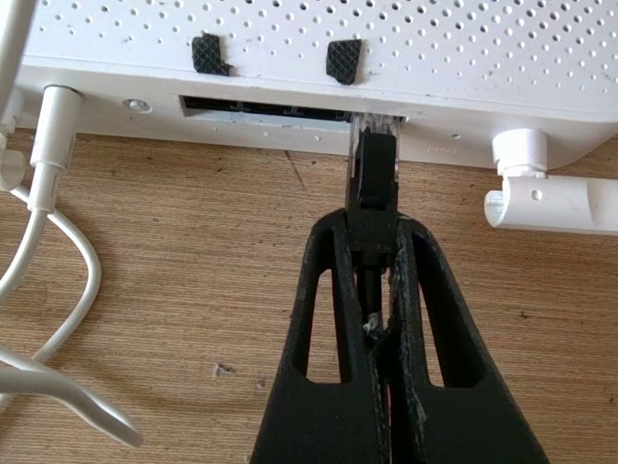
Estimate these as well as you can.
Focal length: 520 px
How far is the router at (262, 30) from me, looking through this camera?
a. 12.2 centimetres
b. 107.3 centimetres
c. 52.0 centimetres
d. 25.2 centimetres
a

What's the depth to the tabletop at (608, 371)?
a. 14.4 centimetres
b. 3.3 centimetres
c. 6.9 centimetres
a

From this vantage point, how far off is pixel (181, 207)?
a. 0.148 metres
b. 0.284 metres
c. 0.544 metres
a

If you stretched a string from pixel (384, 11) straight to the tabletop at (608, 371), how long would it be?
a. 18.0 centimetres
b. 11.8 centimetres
b

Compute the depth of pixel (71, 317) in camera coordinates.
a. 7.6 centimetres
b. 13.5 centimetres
b

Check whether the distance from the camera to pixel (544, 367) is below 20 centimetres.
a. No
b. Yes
b

